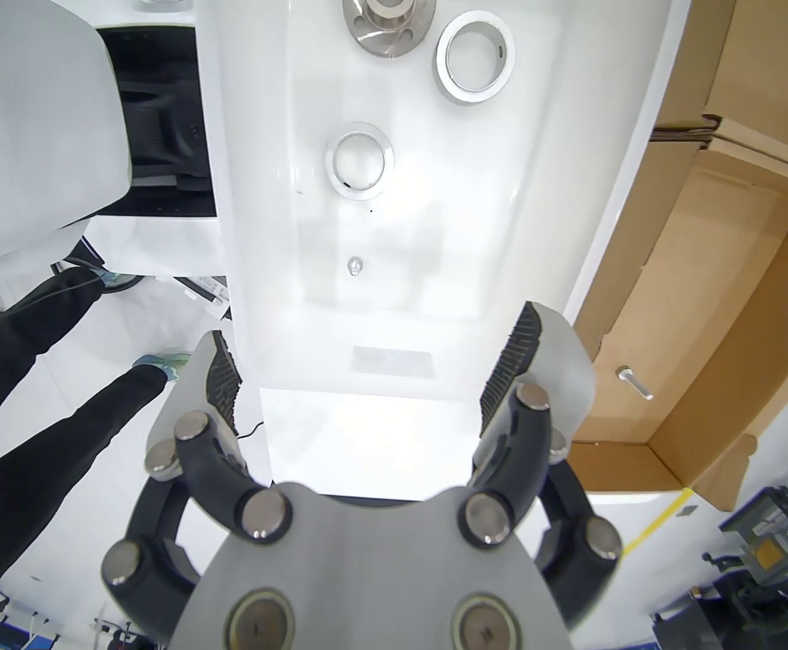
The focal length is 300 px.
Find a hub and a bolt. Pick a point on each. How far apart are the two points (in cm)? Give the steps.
Hub: at (388, 18), depth ≈ 15.5 cm
Bolt: at (634, 382), depth ≈ 28.5 cm
Offset across the image ≈ 34.9 cm
Depth offset = 28.5 − 15.5 = 13.0 cm
Distance = √(offset across the image² + depth offset²) = √(34.9² + 13.0²) = 37.2 cm
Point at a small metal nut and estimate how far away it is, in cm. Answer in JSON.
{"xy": [353, 264], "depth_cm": 24.6}
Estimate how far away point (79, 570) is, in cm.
223.8
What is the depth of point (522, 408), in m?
0.08
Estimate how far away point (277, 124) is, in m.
0.20
